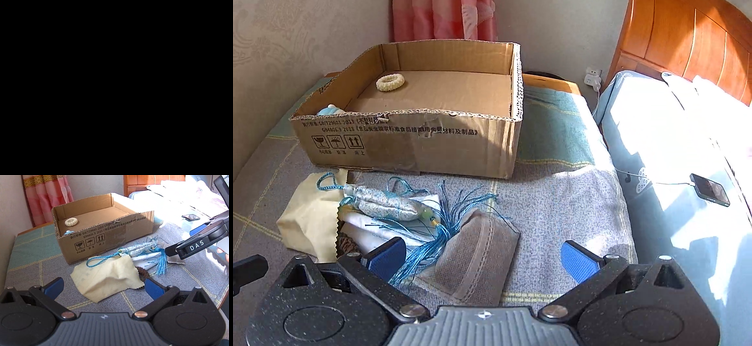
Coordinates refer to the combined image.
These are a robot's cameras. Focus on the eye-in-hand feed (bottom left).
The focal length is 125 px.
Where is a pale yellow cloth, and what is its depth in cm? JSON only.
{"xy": [105, 280], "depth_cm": 20.2}
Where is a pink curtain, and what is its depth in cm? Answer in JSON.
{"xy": [45, 182], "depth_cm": 65.8}
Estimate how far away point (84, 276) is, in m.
0.23
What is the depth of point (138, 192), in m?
1.13
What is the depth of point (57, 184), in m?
0.72
